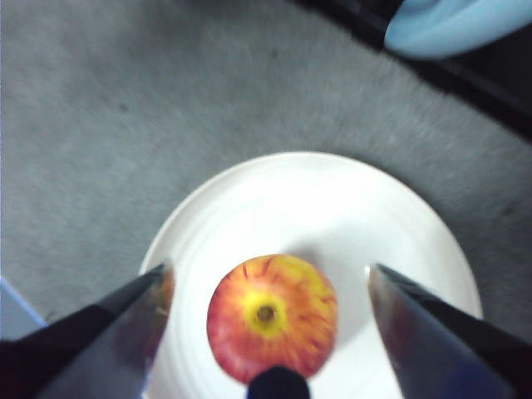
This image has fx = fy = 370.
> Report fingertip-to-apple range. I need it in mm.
57
